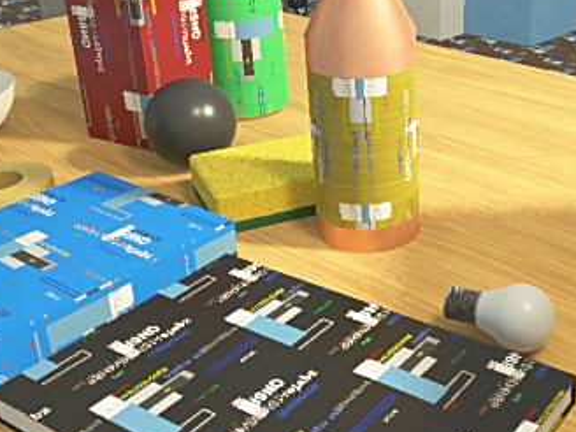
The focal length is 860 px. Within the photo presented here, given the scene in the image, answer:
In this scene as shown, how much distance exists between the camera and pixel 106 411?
366mm

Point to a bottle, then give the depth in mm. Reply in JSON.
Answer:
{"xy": [362, 100], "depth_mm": 452}

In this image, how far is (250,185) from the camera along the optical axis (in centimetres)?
52.5

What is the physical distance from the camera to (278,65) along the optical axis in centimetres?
69.9

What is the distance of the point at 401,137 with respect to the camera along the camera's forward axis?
0.467 meters

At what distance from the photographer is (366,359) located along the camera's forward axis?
379 mm

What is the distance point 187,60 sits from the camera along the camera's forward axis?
65.8 cm

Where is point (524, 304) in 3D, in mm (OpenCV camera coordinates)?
(106, 40, 379)

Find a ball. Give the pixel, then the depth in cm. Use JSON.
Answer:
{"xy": [188, 120], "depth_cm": 58.6}

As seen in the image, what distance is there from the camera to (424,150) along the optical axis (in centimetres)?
62.3

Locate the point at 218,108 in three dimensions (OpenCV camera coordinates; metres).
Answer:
(-0.045, -0.073, 0.594)

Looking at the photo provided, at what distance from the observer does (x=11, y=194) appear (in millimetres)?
560

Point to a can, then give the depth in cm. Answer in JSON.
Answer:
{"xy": [246, 39], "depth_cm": 67.3}
